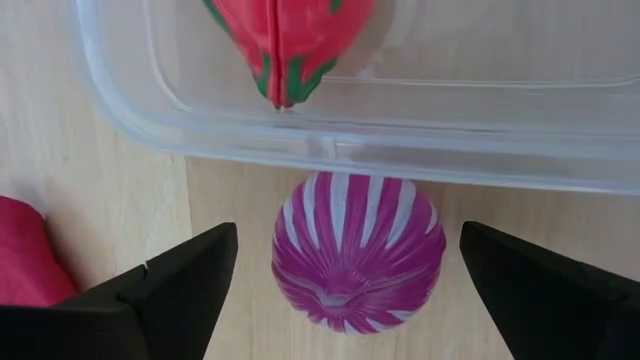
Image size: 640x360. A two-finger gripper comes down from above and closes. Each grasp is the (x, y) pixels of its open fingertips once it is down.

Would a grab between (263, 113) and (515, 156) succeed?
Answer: No

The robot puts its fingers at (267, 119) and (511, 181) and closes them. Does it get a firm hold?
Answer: No

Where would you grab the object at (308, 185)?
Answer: [[267, 193], [468, 269]]

